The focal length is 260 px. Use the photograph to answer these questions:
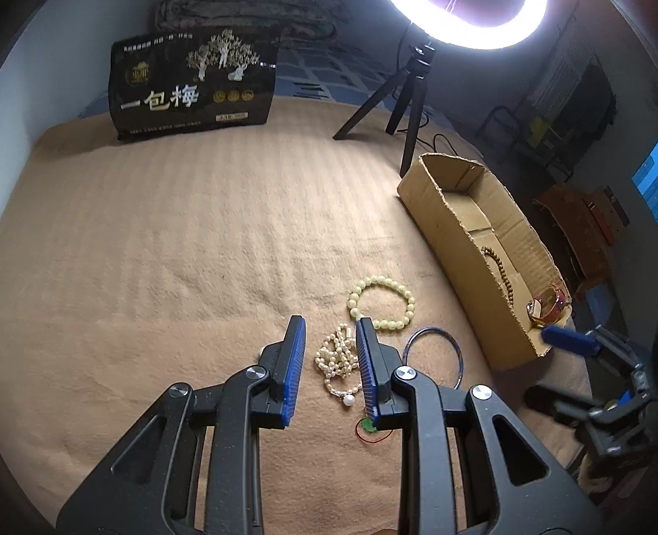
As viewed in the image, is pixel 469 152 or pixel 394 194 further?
pixel 469 152

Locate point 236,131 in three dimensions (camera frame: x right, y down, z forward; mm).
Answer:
(-131, -191, 304)

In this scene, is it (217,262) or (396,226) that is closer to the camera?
(217,262)

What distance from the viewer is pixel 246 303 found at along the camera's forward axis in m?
0.193

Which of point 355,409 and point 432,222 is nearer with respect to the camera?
point 355,409

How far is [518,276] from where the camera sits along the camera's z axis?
298 millimetres

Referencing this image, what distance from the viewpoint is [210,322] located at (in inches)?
6.95

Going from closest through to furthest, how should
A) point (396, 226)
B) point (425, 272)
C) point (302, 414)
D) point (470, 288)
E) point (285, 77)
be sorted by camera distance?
point (302, 414), point (470, 288), point (425, 272), point (396, 226), point (285, 77)

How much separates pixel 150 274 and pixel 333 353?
6.56 inches

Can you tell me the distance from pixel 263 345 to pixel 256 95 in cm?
31.5

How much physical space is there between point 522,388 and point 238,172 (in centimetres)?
42.6

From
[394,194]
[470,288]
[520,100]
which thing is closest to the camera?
[470,288]

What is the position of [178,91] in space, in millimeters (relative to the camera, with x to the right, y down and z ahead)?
(-194, -224, 225)

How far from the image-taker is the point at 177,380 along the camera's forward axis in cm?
14.6

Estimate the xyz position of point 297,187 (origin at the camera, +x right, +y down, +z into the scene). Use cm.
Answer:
(-3.5, -8.9, 27.3)

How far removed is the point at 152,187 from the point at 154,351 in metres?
0.178

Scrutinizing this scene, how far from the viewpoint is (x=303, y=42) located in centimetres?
69.0

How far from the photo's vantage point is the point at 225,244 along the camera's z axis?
213 millimetres

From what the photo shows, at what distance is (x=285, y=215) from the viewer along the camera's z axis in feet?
0.814

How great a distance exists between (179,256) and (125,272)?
0.184 feet

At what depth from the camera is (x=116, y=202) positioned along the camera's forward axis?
0.646ft

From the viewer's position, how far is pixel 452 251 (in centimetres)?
24.1

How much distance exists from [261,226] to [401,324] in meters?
0.156
